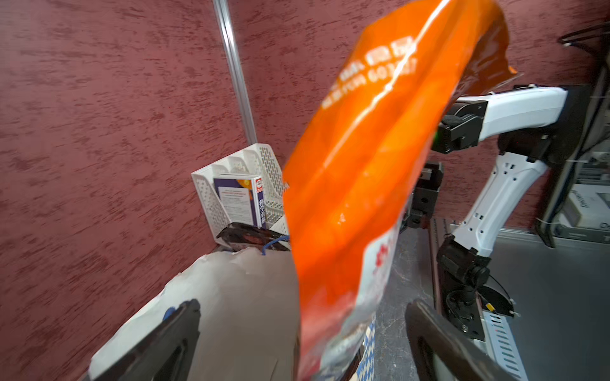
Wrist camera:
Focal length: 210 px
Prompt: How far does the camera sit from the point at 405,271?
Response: 60.1 cm

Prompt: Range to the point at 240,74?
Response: 85.3 cm

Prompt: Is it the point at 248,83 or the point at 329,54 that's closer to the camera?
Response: the point at 329,54

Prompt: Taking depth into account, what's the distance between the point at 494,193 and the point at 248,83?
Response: 85.0 cm

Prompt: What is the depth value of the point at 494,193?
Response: 40.7 cm

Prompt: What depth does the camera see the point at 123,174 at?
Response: 54.2 cm

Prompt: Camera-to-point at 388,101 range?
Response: 6.2 cm

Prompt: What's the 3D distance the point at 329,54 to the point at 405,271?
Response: 67.1 cm

